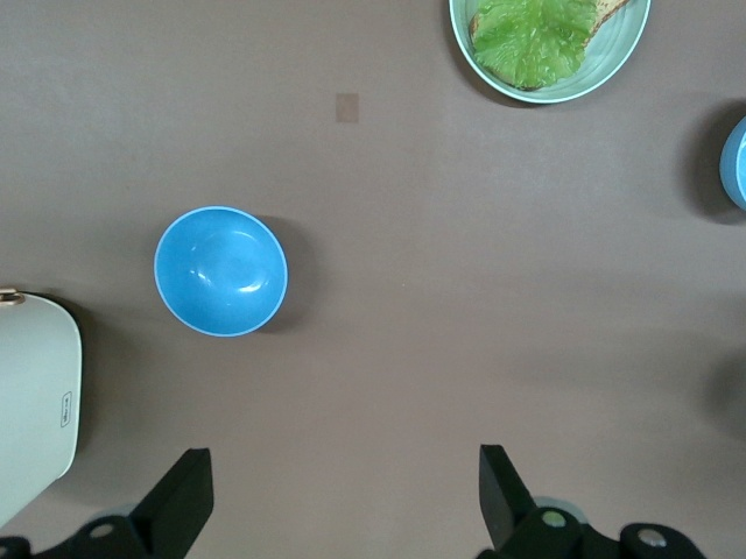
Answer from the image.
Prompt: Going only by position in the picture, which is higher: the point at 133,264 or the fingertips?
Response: The point at 133,264

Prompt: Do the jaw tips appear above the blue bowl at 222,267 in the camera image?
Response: No

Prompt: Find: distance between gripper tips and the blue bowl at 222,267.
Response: Approximately 38.4 cm

